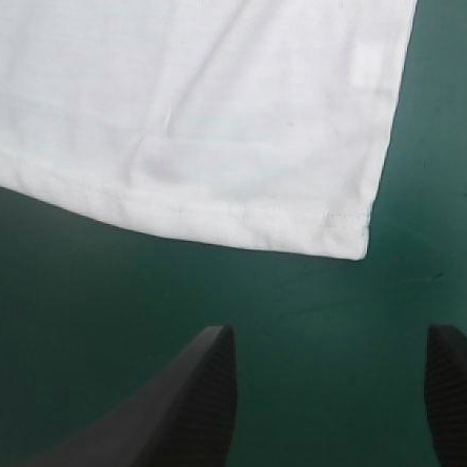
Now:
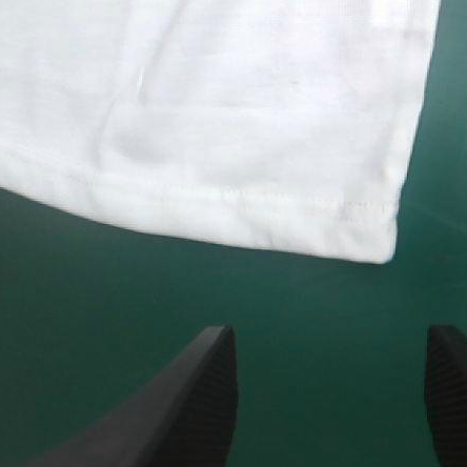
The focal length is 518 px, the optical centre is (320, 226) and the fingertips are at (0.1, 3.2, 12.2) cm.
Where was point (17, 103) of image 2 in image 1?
[62, 134]
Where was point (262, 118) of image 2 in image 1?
[264, 149]
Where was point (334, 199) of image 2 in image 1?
[320, 211]
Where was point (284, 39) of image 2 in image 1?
[284, 92]
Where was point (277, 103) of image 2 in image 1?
[277, 139]
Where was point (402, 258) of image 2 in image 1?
[371, 257]
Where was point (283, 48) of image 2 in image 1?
[283, 99]
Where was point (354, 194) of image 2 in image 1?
[336, 207]
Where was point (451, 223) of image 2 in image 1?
[409, 231]
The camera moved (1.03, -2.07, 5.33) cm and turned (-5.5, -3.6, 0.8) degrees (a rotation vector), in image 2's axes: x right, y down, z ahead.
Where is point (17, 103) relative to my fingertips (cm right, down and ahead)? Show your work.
Same point in image 1: (62, 134)
Lens distortion: small
With the camera's turn undone = (62, 134) rotated by (5.5, 3.6, -0.8) degrees = (95, 89)
Parallax in x = 95 - 17 = 78 px
Pixels from centre = 95 - 320 = -225 px
Depth = (focal length × move right - pixels from centre × move ahead) / parallax = (518 × 1.03 - (-225) × 5.33) / 78 = (533.54 - (-1199.25)) / 78 = 1732.79 / 78 = 22.2 cm
Right of the camera ≈ -12.8 cm
Down from the camera ≈ -5.2 cm
Offset = (right, down, depth) - fingertips = (-12.8, -5.2, 22.2) - (0.1, 3.2, 12.2) = (-12.9, -8.4, 10.0) cm
Between the fingers? no
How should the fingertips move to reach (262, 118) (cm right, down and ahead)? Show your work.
Same point in image 1: (264, 149)
Lens distortion: small
With the camera's turn undone = (264, 149) rotated by (5.5, 3.6, -0.8) degrees = (295, 98)
Parallax in x = 295 - 262 = 33 px
Pixels from centre = 295 - 320 = -25 px
Depth = (focal length × move right - pixels from centre × move ahead) / parallax = (518 × 1.03 - (-25) × 5.33) / 33 = (533.54 - (-133.25)) / 33 = 666.79 / 33 = 20.2 cm
Right of the camera = (x - centre x) × depth / focal length = (262 - 320) × 20.2 / 518 = -2.3 cm
Down from the camera = (y - centre y) × depth / focal length = (118 - 226) × 20.2 / 518 = -4.2 cm
Offset = (right, down, depth) - fingertips = (-2.3, -4.2, 20.2) - (0.1, 3.2, 12.2) = (-2.4, -7.4, 8.0) cm
Between the fingers? no
